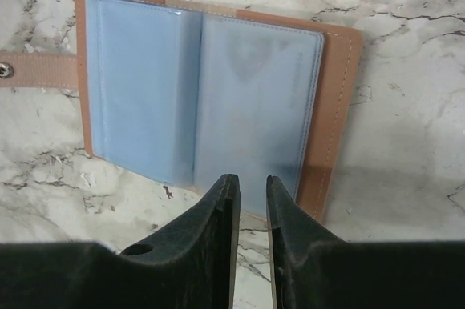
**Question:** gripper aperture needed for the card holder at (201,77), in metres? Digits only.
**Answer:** 0.093

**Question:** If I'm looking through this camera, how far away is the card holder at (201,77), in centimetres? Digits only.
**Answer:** 17.4

